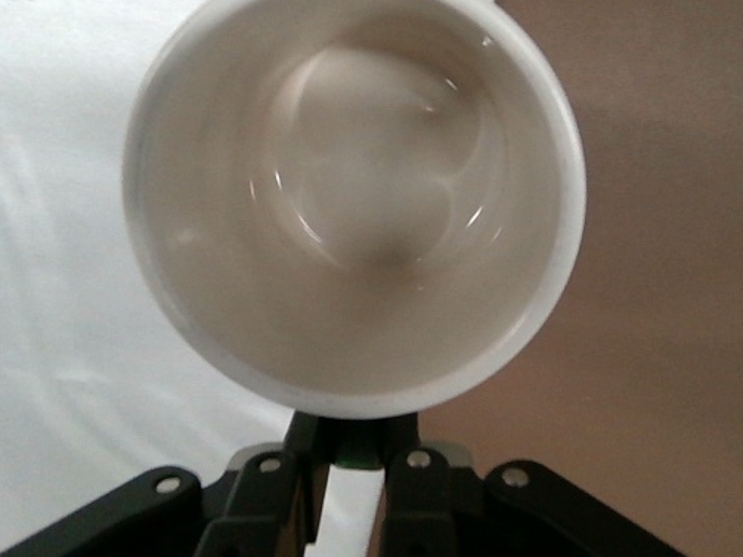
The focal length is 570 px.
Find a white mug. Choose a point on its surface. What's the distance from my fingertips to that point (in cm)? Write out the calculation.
Where the fingertips would meet: at (358, 414), depth ≈ 16.4 cm
White mug: at (355, 180), depth ≈ 19.4 cm
Ahead = object depth − fingertip depth = 19.4 − 16.4 = 3.0 cm
Right of the fingertips ≈ -0.3 cm
Down from the fingertips ≈ -6.8 cm
Straight-line distance = √(ahead² + right² + down²) = √(3.0² + (-0.3)² + (-6.8)²) = 7.4 cm
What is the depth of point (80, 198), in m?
0.289
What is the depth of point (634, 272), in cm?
27.9
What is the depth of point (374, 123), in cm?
19.1
